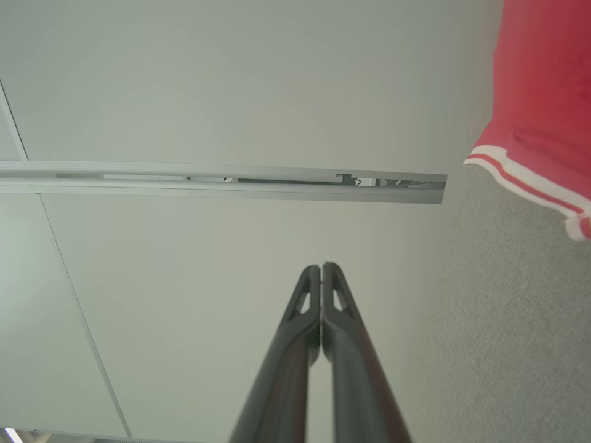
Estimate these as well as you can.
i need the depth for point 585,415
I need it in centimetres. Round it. 14 cm.
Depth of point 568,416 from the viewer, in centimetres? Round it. 15 cm.
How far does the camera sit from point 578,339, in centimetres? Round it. 15 cm.
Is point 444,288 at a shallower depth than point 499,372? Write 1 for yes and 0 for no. 0
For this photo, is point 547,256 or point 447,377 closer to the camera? Point 547,256.
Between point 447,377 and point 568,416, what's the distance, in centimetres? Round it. 16 cm.
